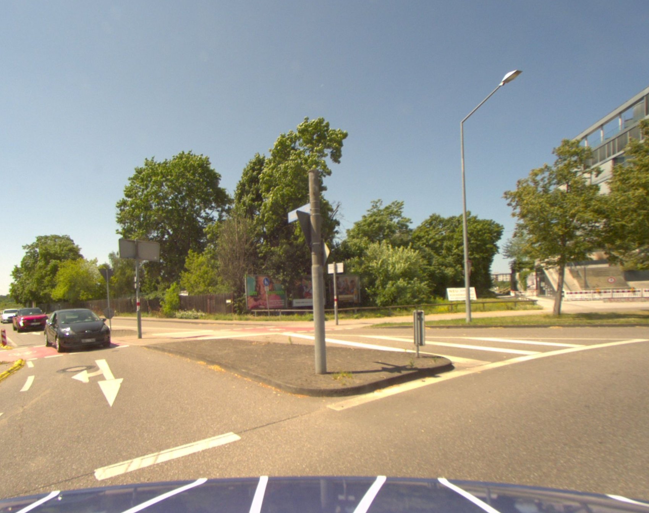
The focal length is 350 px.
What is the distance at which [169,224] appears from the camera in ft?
139

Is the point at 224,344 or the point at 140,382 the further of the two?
the point at 224,344

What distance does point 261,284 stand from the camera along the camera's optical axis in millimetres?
26646

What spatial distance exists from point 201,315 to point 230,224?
9392 mm

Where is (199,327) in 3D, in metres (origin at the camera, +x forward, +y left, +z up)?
(19.98, 8.13, -4.31)

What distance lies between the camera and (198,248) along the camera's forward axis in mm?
48444

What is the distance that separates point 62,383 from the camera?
638 centimetres

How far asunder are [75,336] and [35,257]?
66.5 meters

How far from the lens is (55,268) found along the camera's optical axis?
4831 centimetres

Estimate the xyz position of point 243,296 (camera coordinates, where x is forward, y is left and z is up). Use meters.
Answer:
(27.12, 7.16, -3.17)

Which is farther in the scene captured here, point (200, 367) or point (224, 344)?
point (224, 344)

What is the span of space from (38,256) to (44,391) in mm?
71783

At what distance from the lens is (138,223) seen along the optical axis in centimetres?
3819

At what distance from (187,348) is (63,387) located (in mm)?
4274

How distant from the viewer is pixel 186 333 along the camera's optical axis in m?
16.7

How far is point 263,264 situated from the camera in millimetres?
28910

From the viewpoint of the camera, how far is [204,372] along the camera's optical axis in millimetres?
7348

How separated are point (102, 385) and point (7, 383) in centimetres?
259

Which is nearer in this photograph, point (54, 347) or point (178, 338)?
point (54, 347)

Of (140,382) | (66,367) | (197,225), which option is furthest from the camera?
(197,225)

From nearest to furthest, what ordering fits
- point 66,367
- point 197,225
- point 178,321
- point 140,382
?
point 140,382 < point 66,367 < point 178,321 < point 197,225

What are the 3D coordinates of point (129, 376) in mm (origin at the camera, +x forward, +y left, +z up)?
(6999, 4611, -2703)

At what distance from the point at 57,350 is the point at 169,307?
60.2 feet
